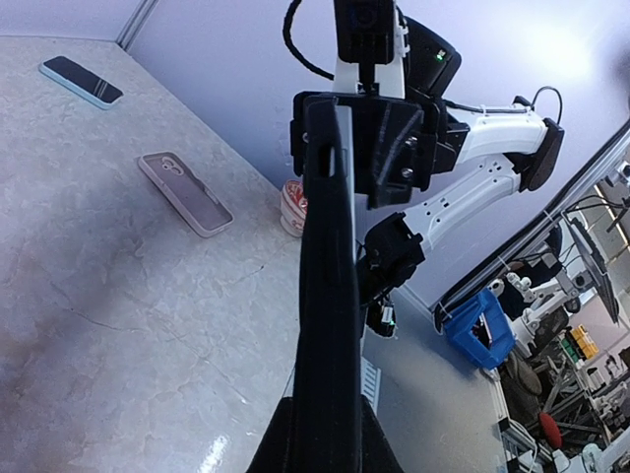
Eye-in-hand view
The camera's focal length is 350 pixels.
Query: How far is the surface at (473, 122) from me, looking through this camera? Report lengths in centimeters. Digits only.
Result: 34.6
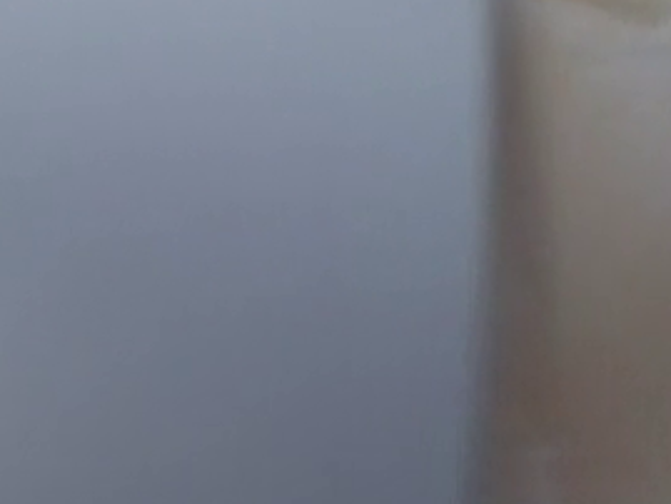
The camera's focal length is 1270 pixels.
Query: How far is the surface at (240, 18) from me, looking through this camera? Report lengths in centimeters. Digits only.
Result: 10.8
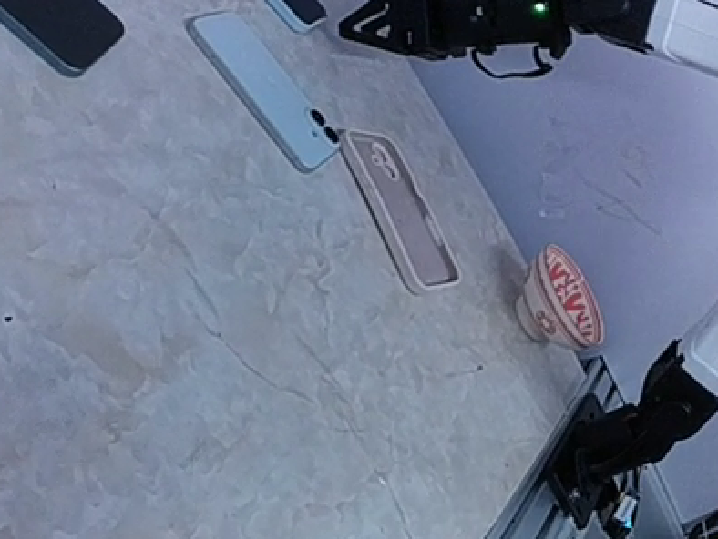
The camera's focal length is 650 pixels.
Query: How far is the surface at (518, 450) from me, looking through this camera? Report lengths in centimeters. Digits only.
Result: 50.6
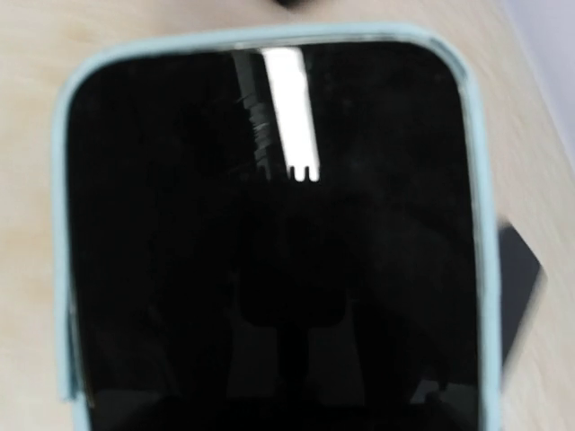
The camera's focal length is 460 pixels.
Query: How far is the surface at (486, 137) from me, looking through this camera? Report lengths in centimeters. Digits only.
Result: 42.9
